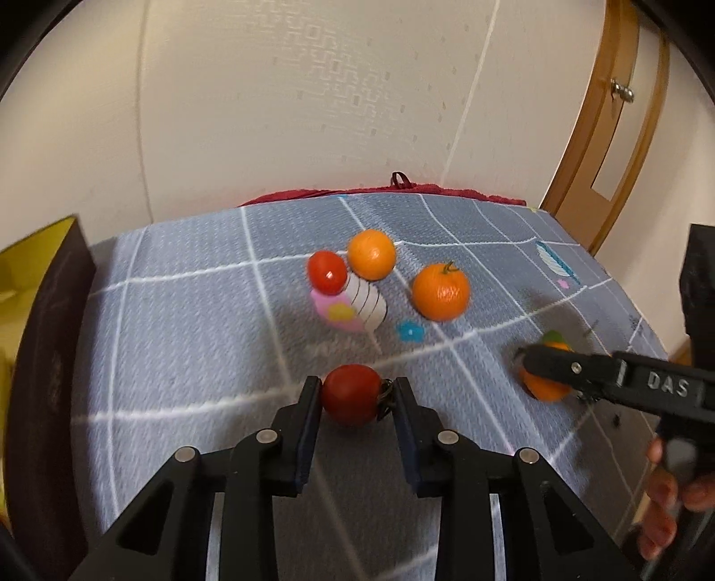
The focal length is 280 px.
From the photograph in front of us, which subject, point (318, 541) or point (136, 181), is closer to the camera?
point (318, 541)

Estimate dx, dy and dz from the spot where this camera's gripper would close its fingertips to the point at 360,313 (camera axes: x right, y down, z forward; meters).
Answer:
(0.004, -0.033, 0.051)

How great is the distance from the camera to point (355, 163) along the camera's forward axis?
302 mm

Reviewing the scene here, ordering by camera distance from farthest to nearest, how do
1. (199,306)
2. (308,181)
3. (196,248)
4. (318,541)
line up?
(308,181)
(196,248)
(199,306)
(318,541)

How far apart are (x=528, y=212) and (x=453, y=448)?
53.0cm

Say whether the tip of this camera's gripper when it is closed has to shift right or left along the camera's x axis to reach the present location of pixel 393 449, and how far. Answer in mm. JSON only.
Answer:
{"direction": "right", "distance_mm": 20}

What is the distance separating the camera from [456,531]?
0.04 metres

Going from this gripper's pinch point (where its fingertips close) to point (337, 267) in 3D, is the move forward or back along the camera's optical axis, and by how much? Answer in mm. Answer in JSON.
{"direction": "forward", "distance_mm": 47}

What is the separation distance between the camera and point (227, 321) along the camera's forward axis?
0.512 ft

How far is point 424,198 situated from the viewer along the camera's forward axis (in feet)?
1.05

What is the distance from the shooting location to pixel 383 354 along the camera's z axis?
16.2cm

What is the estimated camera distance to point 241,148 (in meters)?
0.23

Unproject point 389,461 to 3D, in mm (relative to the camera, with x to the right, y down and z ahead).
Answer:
(17, 73, 119)

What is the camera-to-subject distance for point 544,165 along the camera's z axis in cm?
42.9

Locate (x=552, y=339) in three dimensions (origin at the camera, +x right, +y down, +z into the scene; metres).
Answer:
(0.123, 0.018, 0.139)

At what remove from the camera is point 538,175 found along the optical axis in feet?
1.47

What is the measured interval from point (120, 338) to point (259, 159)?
22.4 centimetres

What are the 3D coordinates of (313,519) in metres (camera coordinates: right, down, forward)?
(-0.018, 0.091, 0.094)

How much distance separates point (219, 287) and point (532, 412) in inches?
9.11

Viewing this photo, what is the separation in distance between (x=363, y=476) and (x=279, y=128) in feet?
1.00

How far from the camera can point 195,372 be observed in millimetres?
129

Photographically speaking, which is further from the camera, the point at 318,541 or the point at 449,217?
the point at 449,217

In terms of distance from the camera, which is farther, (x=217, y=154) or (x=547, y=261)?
(x=547, y=261)

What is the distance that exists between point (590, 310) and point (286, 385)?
36.5cm

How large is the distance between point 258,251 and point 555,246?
44.3 centimetres

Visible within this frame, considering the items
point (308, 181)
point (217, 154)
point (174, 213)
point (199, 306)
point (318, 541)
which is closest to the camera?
point (318, 541)

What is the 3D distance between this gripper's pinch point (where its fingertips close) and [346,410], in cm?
2.4
